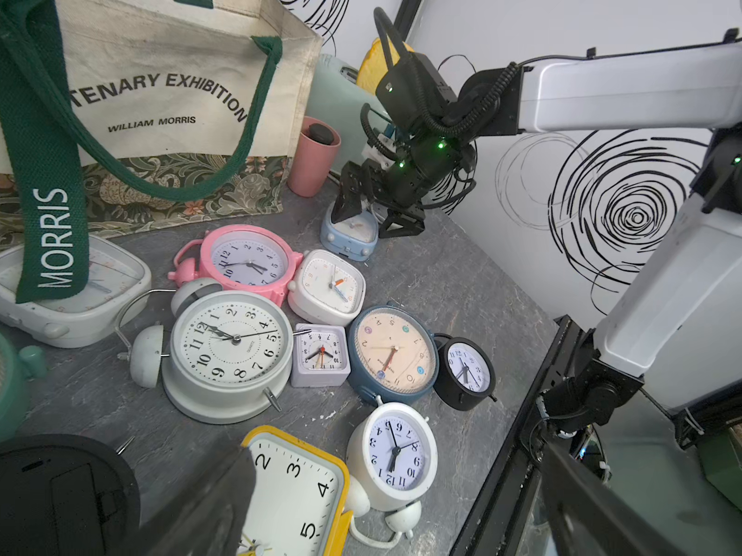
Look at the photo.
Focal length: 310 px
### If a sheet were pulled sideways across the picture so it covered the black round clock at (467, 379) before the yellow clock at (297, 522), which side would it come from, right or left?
right

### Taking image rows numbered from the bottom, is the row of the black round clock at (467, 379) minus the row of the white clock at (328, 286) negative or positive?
negative

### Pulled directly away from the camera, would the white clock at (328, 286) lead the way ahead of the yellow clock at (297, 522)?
yes

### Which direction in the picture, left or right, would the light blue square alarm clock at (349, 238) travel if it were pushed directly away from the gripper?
left

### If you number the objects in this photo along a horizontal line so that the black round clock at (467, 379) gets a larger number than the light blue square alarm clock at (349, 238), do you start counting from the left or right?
left

